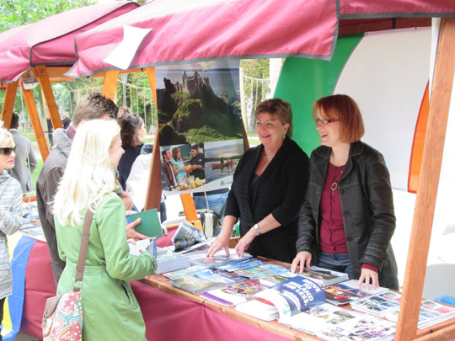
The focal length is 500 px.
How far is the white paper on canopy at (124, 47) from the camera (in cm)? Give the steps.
Endpoints: (138, 27), (114, 66)
Physical size: about 22.9 cm
Size in the image = sqrt((138 - 114)^2 + (66 - 27)^2) = 46 px
Distance = focal length * physical size / size in the image = 500 * 22.9 / 46 = 248.9 cm
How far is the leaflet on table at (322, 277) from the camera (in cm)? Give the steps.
Endpoints: (295, 273), (348, 279)
Physical size: about 25.0 cm
Size in the image = sqrt((348 - 295)^2 + (279 - 273)^2) = 53 px
Distance = focal length * physical size / size in the image = 500 * 25.0 / 53 = 235.8 cm
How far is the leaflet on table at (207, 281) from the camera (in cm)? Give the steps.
Endpoints: (171, 283), (244, 279)
Physical size: about 35.1 cm
Size in the image = sqrt((244 - 171)^2 + (283 - 279)^2) = 73 px
Distance = focal length * physical size / size in the image = 500 * 35.1 / 73 = 240.4 cm
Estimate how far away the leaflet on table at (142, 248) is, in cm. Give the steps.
Endpoints: (128, 246), (156, 246)
Physical size: about 13.4 cm
Size in the image = 156 - 128 = 28 px
Distance = focal length * physical size / size in the image = 500 * 13.4 / 28 = 239.3 cm
